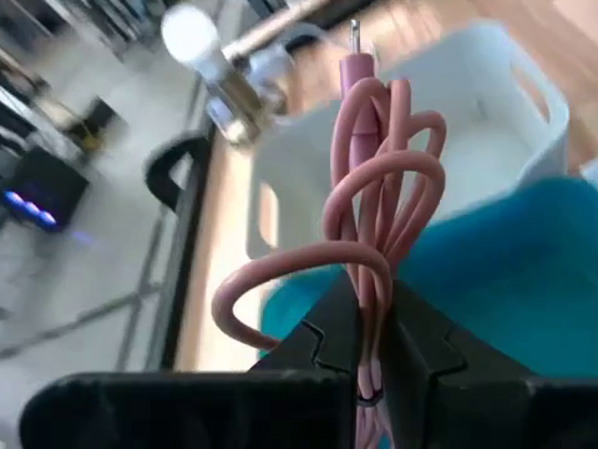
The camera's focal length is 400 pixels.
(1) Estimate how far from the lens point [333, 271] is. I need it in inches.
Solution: 9.1
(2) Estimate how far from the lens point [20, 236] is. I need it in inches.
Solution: 131.9
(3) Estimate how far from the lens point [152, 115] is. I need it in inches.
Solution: 147.4
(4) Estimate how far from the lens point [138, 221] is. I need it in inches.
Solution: 104.8
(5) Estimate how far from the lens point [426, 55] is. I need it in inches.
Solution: 10.9
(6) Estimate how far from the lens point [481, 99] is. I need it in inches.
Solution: 11.7
